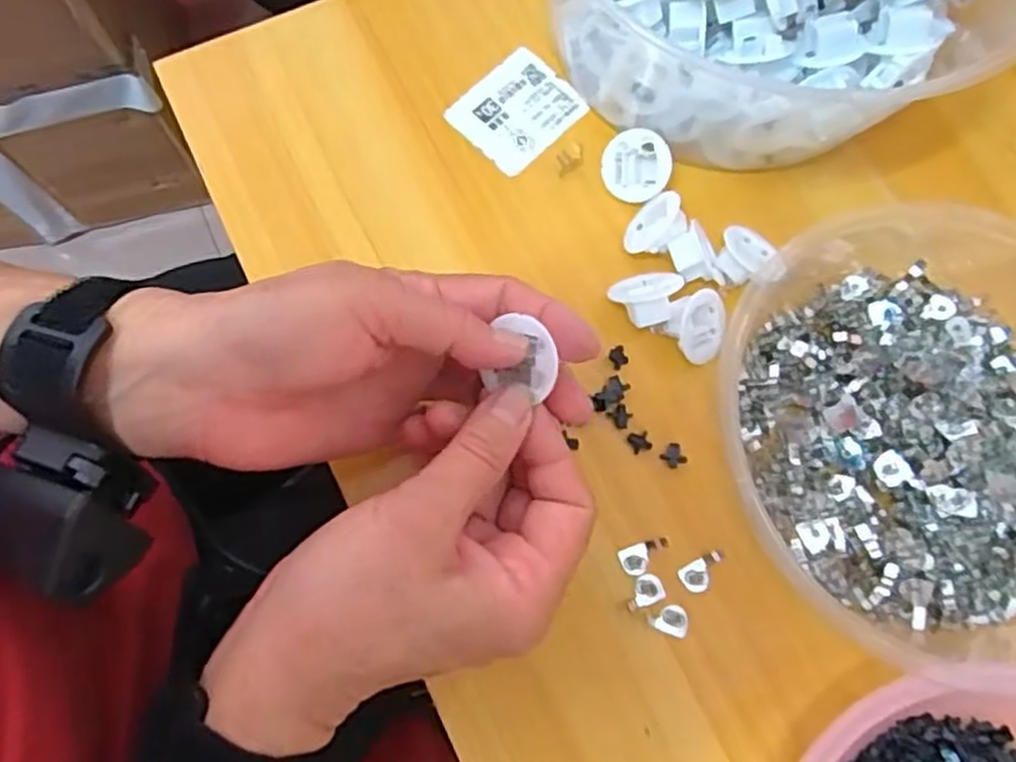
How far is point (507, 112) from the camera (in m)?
0.369
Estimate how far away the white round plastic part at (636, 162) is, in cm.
35.3
